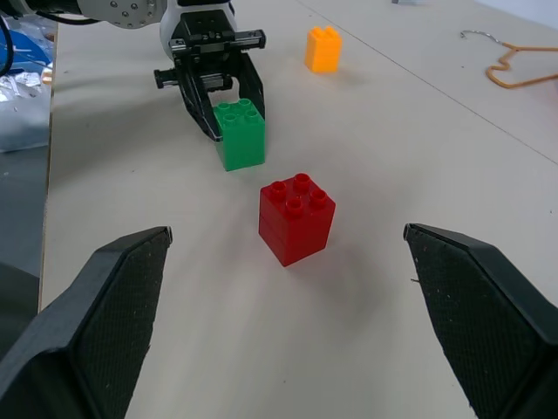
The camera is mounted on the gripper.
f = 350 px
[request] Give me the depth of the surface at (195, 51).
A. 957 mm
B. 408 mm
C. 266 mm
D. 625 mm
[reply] C
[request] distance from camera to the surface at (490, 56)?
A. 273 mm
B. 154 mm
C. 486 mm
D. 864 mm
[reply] C
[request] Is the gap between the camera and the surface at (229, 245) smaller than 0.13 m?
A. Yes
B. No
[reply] B
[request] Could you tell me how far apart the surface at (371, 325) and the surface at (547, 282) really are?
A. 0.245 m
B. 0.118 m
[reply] B
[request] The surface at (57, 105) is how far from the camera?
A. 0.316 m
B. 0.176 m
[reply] A
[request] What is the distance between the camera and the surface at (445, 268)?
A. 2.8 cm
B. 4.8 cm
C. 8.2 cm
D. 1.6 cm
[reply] C
